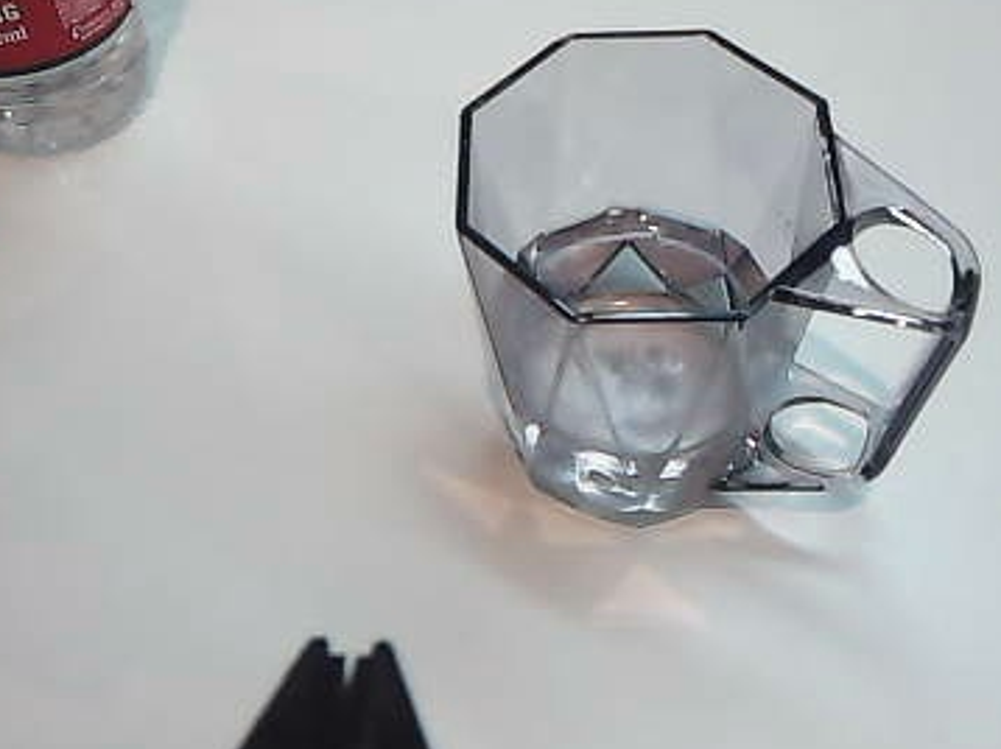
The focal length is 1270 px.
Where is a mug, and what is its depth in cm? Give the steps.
Position in the image: (753, 381)
Edges: (480, 303), (942, 217)
Size in the image = √((942 - 480)² + (303 - 217)²) = 470 px
Physical size ≈ 9.4 cm
Depth = focal length · physical size / size in the image = 1270 · 9.4 / 470 = 25.4 cm
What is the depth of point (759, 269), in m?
0.314
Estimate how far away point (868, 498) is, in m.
0.319
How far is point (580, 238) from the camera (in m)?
0.329
